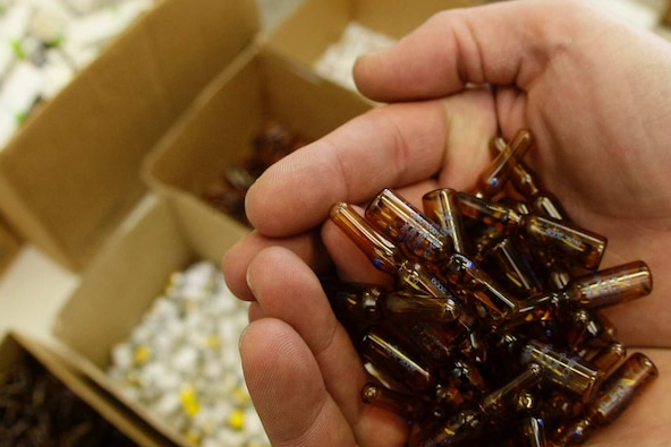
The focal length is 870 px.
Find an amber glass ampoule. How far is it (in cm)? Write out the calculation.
Location: (591, 292)
Edge pixels: (511, 316), (652, 275)
Span in pixels = √((652 - 511)² + (316 - 275)²) = 147 px
Physical span ≈ 5.0 cm
Depth = focal length × physical span / span in pixels = 870 × 5.0 / 147 = 29.6 cm
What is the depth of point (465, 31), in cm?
32.2
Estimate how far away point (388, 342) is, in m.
0.295
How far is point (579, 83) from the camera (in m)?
0.314
